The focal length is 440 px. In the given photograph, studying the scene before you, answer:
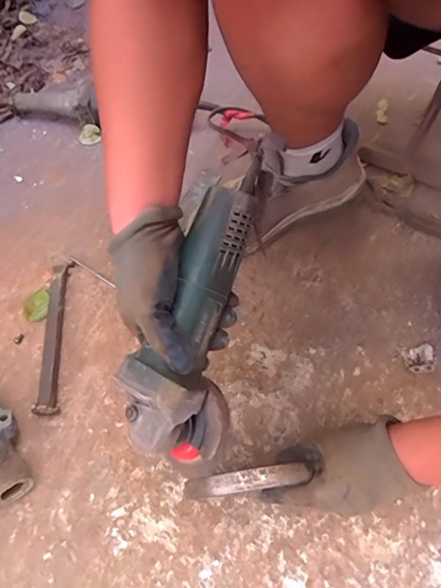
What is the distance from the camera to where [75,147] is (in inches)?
32.07

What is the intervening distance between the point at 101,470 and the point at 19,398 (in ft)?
0.523

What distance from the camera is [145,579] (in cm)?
52.9

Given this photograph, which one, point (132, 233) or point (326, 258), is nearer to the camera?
point (132, 233)

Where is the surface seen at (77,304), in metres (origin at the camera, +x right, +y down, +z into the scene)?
(-0.221, 0.017, 0.675)

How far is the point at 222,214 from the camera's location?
406mm

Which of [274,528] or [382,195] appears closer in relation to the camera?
[274,528]

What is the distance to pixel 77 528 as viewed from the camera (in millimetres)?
550

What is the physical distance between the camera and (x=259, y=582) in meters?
0.528

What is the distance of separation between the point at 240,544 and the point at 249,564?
2.3 centimetres

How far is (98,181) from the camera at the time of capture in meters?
0.772

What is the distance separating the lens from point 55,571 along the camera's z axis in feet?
1.741

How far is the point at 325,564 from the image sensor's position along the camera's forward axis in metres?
0.542

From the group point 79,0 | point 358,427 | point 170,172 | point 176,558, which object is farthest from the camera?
point 79,0

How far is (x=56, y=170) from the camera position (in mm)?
788

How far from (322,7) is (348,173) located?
415 millimetres

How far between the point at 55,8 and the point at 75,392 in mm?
901

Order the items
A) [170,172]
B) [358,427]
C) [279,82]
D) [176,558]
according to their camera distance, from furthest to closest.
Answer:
[176,558] > [358,427] > [170,172] > [279,82]

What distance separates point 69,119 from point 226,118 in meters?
0.308

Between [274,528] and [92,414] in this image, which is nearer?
[274,528]

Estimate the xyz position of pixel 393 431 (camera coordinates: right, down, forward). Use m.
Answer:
(0.178, 0.142, 0.450)

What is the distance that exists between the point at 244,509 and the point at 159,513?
0.358ft

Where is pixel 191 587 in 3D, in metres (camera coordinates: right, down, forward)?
(-0.035, 0.353, 0.526)
